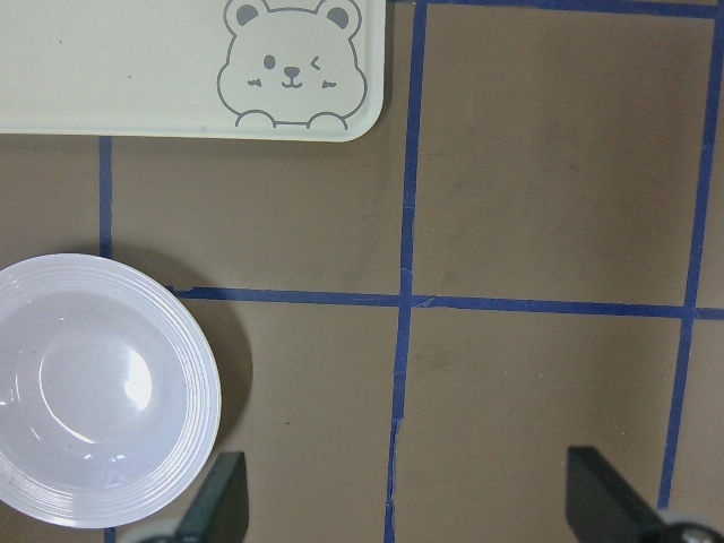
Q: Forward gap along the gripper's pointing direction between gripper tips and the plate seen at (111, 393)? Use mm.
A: I'd say 270 mm.
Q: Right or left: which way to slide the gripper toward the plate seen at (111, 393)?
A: Left, as far as I can tell.
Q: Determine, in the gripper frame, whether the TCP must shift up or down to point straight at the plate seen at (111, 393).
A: You'd move down.
